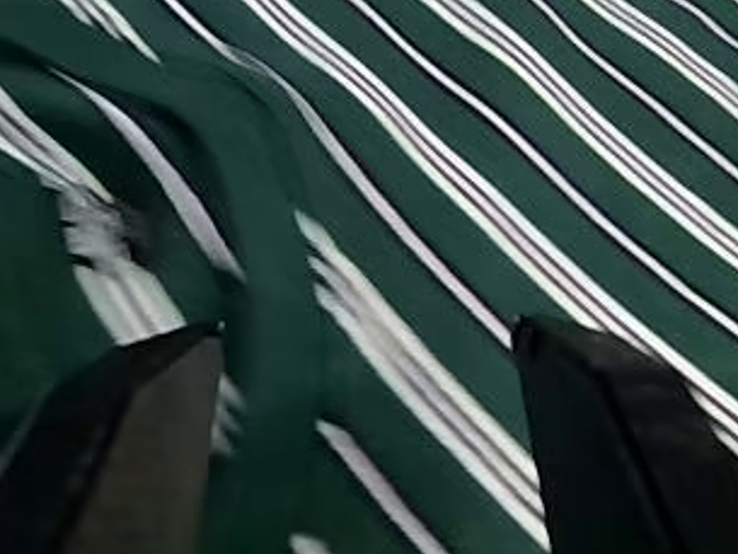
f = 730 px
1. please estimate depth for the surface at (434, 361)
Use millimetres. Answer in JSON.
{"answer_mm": 153}
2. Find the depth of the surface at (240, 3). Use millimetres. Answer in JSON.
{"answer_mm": 193}
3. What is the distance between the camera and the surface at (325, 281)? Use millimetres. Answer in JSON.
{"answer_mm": 158}
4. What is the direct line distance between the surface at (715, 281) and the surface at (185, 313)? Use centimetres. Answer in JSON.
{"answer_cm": 12.2}
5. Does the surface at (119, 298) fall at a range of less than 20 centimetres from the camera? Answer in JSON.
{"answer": true}
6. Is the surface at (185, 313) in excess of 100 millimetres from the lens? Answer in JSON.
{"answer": true}
